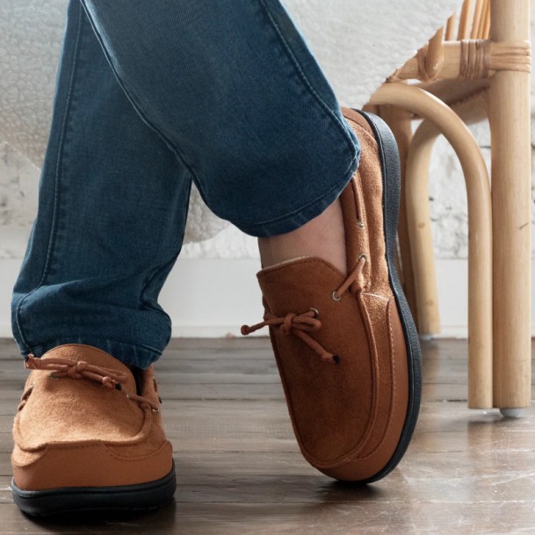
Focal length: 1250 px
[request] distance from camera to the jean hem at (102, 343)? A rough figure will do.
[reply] 0.91 m
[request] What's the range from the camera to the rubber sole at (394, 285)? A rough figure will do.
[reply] 0.90 m
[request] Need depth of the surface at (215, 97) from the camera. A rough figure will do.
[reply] 0.79 m
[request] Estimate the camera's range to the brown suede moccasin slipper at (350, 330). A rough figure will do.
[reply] 0.87 m
